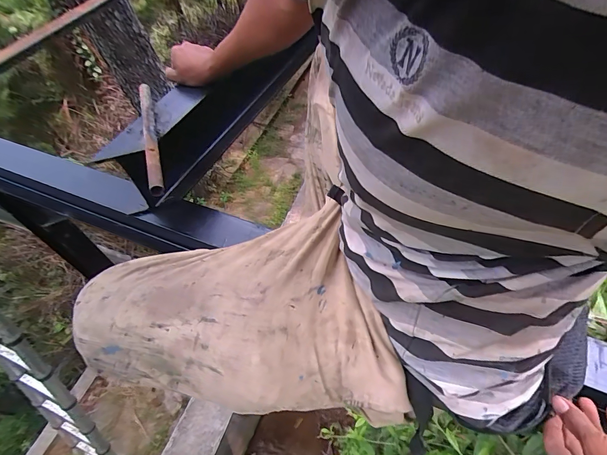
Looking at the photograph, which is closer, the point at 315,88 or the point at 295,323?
the point at 295,323

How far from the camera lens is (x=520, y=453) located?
0.67 m

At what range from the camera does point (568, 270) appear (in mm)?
224

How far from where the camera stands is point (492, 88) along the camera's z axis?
0.12m

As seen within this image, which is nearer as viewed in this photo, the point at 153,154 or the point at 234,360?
the point at 234,360

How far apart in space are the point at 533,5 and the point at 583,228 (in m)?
0.09

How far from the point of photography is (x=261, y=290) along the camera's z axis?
1.270 feet

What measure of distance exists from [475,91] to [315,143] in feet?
1.81

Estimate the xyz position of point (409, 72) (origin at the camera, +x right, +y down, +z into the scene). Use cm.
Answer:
(4.5, -6.6, 15.0)

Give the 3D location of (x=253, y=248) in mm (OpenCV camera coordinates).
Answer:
(-62, 26, 436)

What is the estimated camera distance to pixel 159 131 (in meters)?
0.63

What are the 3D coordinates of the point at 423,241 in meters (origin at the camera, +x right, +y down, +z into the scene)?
(0.085, 0.010, 0.250)

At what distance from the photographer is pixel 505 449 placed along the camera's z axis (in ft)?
2.27

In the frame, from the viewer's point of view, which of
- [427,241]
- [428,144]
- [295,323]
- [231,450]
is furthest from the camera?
[231,450]

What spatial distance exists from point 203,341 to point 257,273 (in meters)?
0.09

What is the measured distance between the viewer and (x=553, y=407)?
39.8 centimetres

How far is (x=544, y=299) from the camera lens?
10.52 inches

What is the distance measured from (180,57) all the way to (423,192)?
66.5 cm

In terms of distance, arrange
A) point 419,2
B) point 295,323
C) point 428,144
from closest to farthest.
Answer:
point 419,2
point 428,144
point 295,323

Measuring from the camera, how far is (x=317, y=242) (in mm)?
426

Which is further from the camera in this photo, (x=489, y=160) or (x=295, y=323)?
(x=295, y=323)

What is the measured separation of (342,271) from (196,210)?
0.42 m

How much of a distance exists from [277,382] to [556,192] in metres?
0.30
